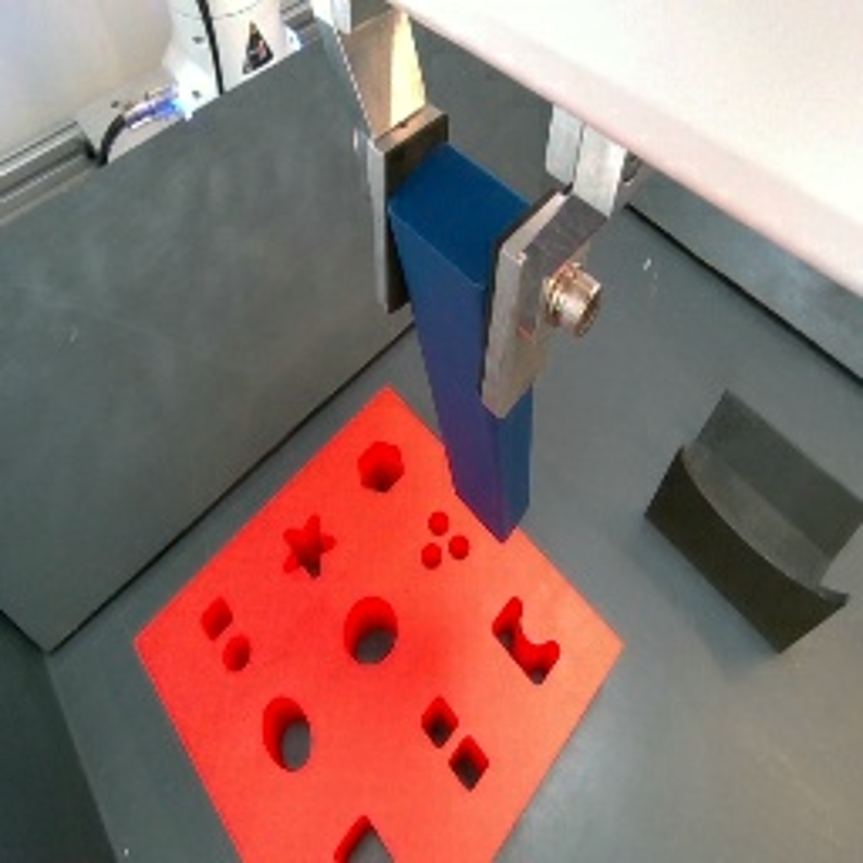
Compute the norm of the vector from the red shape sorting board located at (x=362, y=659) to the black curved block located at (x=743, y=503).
about 31.9 centimeters
